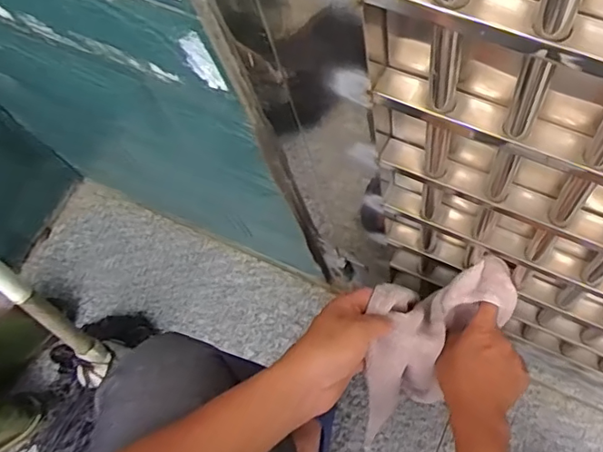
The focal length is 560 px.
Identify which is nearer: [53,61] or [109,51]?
[109,51]

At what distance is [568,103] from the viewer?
342 millimetres

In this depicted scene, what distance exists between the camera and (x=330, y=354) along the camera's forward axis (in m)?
0.475

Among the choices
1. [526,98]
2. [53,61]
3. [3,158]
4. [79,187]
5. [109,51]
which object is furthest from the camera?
[79,187]

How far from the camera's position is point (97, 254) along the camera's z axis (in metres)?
1.095

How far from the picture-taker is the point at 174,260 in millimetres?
1069

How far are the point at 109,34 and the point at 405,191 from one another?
30.3cm

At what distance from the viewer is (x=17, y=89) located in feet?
2.621

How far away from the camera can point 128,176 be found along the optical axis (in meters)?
1.164

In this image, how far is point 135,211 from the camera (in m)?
1.116

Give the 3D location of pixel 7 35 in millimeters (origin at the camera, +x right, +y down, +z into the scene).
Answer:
(-302, -199, 632)

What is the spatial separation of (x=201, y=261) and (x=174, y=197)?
17.8 cm

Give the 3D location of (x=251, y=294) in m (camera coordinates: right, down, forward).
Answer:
(-0.084, 0.122, 1.021)

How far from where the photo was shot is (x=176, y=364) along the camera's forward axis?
0.490 metres

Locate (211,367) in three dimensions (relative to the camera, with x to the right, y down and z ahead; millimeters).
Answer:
(-75, 122, 501)

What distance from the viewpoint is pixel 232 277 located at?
103.8 cm

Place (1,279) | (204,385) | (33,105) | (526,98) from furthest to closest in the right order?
(33,105) > (1,279) > (204,385) > (526,98)

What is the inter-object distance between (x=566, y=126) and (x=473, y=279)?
0.271 m

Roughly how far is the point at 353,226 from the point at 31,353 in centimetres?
58.3

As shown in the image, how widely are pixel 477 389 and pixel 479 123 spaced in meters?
0.282

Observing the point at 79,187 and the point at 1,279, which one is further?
the point at 79,187

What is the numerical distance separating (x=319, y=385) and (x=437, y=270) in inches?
12.86
